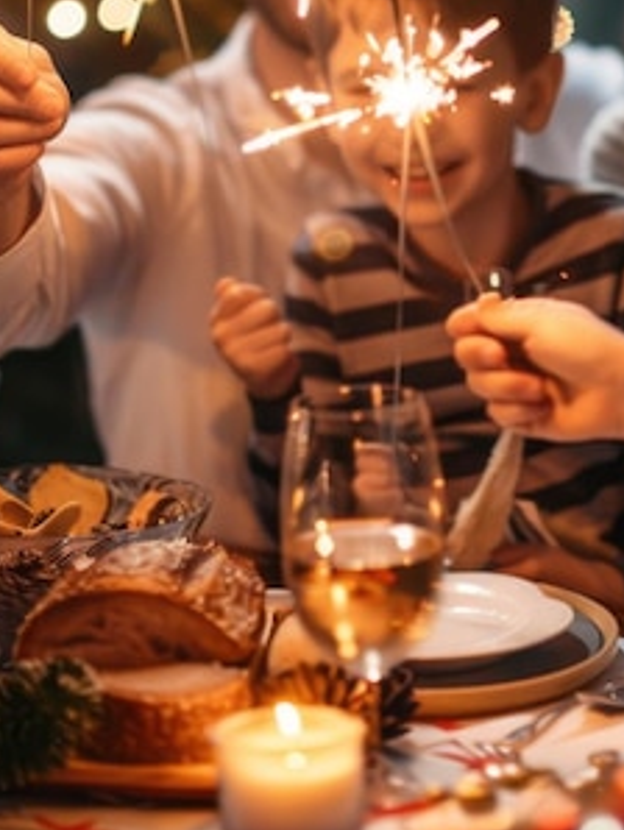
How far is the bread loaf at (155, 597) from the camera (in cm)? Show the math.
Endpoints: (23, 622), (265, 612)
True size ≈ 13.1 cm
Size in the image = √((265 − 23)² + (622 − 612)²) = 242 px
Focal length ≈ 2570 px
Distance = focal length × true size ÷ size in the image = 2570 × 13.1 ÷ 242 = 139.1 cm
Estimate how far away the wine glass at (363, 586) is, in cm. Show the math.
Endpoints: (377, 386), (377, 743)
True size ≈ 18.1 cm
Size in the image = 743 − 386 = 357 px
Distance = focal length × true size ÷ size in the image = 2570 × 18.1 ÷ 357 = 130.3 cm
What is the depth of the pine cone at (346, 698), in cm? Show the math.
Endpoints: (255, 698), (414, 706)
True size ≈ 8.5 cm
Size in the image = √((414 − 255)² + (706 − 698)²) = 159 px
Distance = focal length × true size ÷ size in the image = 2570 × 8.5 ÷ 159 = 137.4 cm
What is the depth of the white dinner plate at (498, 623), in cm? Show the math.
Endpoints: (426, 620), (573, 620)
True size ≈ 8.7 cm
Size in the image = 573 − 426 = 147 px
Distance = focal length × true size ÷ size in the image = 2570 × 8.7 ÷ 147 = 152.1 cm
